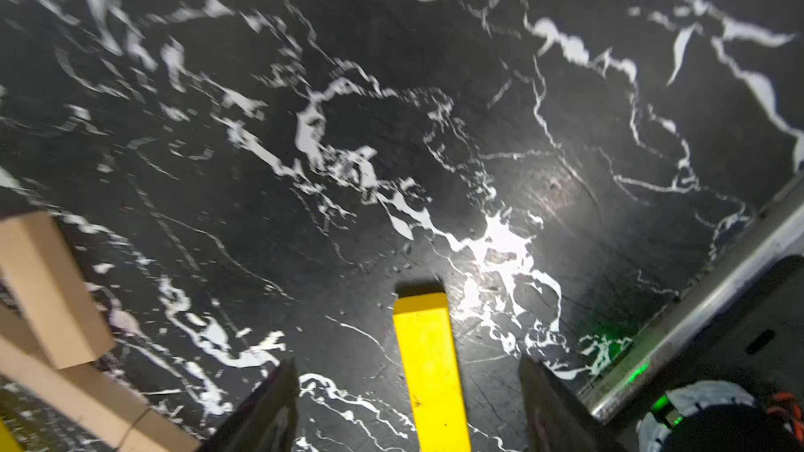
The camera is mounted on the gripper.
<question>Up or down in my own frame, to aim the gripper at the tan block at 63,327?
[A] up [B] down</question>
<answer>B</answer>
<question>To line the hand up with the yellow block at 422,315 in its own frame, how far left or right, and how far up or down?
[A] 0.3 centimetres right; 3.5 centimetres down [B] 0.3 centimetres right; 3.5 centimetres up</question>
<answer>A</answer>
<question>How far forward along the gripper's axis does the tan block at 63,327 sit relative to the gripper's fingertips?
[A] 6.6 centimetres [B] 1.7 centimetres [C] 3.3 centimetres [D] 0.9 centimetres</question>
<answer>A</answer>
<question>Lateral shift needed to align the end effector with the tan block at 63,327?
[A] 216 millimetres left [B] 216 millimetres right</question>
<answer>A</answer>
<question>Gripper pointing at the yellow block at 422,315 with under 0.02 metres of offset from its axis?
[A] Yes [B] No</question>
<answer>B</answer>
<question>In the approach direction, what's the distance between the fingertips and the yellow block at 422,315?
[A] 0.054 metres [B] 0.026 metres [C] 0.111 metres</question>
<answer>A</answer>
